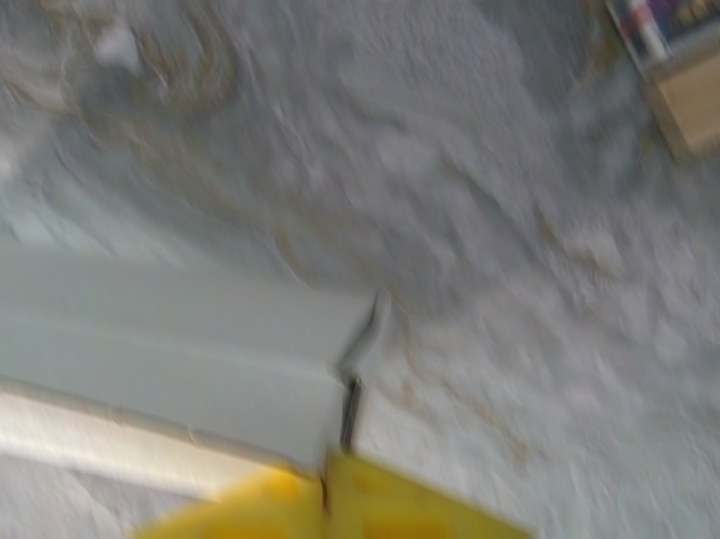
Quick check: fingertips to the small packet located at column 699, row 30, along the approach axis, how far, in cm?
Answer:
13.4 cm
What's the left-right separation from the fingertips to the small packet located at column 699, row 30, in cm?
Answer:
right 12.7 cm
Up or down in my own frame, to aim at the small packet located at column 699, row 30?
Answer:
up
